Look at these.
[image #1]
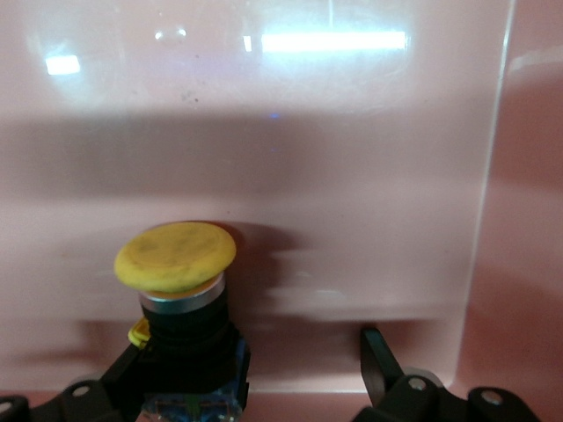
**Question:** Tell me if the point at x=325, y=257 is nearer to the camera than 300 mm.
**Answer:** Yep.

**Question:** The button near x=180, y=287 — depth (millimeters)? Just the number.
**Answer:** 107

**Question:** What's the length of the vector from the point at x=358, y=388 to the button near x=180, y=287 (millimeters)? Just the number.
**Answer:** 101

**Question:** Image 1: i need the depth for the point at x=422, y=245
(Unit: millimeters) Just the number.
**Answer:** 131

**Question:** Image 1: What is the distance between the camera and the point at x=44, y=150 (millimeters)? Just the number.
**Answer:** 124

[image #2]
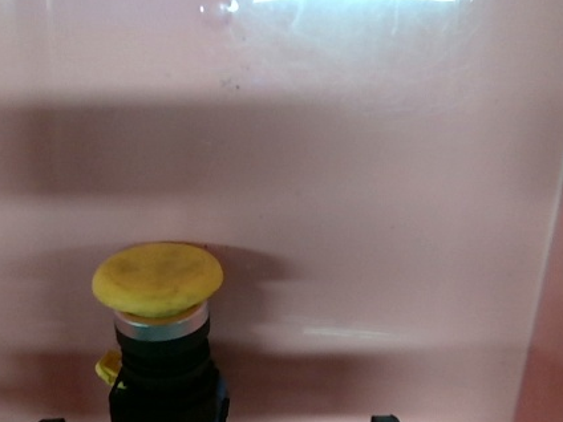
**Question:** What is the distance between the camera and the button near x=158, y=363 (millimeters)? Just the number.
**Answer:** 156

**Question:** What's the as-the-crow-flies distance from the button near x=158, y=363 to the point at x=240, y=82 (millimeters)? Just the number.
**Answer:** 90

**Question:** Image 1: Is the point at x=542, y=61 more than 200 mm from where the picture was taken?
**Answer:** Nope.

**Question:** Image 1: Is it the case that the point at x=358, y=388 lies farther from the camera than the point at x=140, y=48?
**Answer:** Yep.

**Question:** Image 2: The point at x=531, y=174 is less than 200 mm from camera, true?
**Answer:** Yep.

